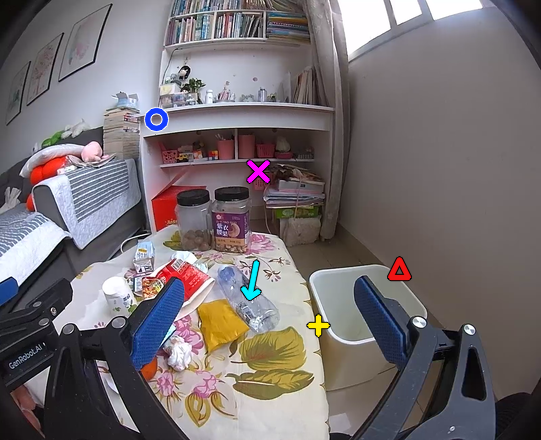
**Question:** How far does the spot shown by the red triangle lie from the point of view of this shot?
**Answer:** It's roughly 703 mm from the lens.

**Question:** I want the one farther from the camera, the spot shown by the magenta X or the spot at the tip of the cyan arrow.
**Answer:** It's the spot shown by the magenta X.

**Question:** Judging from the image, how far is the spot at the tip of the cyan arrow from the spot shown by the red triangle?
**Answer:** About 663 mm, straight-line.

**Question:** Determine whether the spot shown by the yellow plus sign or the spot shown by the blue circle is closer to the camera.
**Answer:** Pretty sure it's the spot shown by the yellow plus sign.

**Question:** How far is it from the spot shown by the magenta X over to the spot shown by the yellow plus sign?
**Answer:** Somewhere around 1111 mm.

